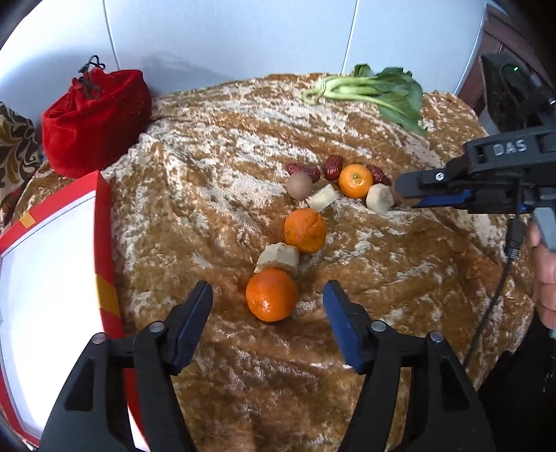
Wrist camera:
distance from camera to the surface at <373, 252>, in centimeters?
About 16.1 cm.

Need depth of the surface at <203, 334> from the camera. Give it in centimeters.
Close to 12.1 cm.

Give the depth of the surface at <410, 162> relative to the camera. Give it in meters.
Roughly 0.212 m from the viewpoint.

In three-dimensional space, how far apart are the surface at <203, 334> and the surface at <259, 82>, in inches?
My estimate is 13.5 in.

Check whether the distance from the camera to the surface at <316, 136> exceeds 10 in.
No.

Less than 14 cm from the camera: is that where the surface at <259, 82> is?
No.

